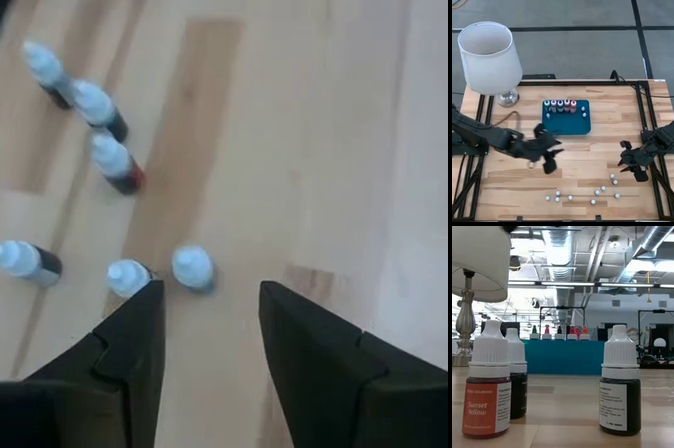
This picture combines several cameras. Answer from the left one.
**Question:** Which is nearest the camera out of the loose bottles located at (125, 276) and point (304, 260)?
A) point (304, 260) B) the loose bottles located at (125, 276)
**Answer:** B

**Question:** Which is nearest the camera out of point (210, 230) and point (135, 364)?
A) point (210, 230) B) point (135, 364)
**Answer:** B

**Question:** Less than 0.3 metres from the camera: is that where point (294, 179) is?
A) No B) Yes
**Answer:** B

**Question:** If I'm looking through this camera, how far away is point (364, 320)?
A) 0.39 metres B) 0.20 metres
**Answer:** B

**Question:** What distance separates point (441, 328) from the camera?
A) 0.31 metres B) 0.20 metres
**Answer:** B

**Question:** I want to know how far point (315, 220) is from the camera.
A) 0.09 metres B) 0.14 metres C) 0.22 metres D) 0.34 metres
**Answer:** C

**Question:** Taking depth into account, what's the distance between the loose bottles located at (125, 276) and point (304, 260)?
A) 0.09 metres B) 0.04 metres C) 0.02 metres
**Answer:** A

